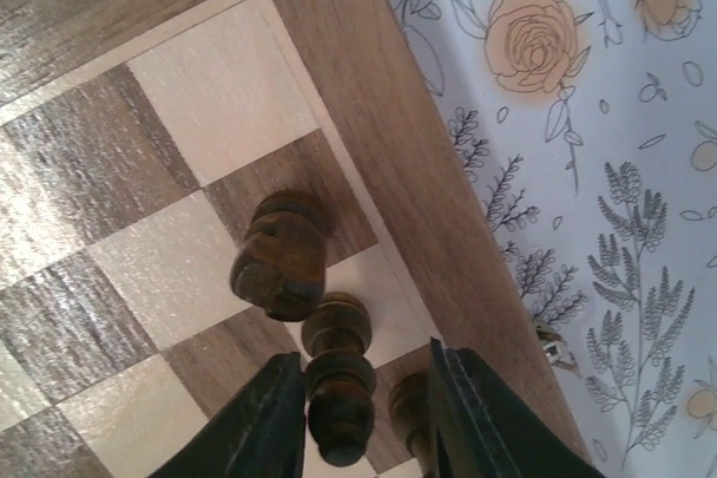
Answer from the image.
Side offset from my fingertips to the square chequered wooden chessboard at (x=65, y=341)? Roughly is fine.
left: 7 centimeters
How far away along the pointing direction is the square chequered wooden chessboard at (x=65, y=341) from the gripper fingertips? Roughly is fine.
~2 centimeters
